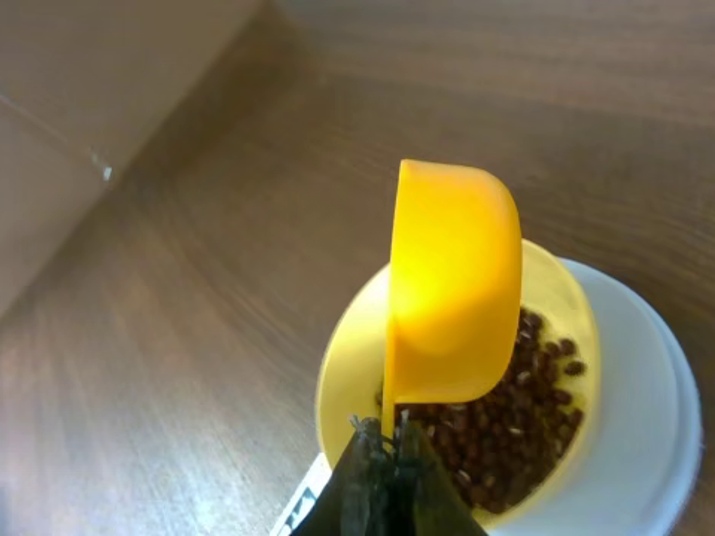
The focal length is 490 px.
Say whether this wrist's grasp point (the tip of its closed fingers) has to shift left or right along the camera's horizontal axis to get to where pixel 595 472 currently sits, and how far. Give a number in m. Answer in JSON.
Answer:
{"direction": "right", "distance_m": 0.080}

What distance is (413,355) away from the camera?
0.101 metres

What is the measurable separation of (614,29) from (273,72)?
462 mm

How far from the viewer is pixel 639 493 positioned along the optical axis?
163 mm

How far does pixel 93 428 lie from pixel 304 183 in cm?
31.0

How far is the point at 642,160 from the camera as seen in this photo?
268 mm

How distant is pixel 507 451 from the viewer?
184 mm

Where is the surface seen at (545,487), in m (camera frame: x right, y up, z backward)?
(0.056, -0.065, -0.139)

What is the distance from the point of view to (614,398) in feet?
0.586

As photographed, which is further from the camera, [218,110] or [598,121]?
[218,110]

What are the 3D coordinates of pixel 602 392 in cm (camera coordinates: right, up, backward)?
(9.6, -4.9, -18.2)

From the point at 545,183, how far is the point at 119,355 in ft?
1.479

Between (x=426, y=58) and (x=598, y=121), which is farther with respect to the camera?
(x=426, y=58)

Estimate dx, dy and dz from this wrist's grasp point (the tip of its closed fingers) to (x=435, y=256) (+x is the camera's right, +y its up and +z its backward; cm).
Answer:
(0.9, 3.7, -0.8)

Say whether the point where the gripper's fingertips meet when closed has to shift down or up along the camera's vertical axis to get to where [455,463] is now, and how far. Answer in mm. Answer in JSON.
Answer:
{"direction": "down", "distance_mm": 42}

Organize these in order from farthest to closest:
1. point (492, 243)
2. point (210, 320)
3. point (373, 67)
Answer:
point (373, 67), point (210, 320), point (492, 243)

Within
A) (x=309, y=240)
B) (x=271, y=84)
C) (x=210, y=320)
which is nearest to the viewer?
(x=309, y=240)

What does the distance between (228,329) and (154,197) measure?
349 millimetres

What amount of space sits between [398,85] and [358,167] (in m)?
0.099

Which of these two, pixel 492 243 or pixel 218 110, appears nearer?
pixel 492 243

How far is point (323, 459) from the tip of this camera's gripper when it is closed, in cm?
19.4

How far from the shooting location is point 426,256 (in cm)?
10.3

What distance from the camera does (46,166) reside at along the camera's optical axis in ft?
2.568

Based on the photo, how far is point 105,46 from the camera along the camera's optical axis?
0.767 m

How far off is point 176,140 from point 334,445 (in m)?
0.673

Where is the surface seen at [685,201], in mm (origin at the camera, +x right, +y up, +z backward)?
(173, 35, -240)

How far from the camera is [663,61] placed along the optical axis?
0.292 metres
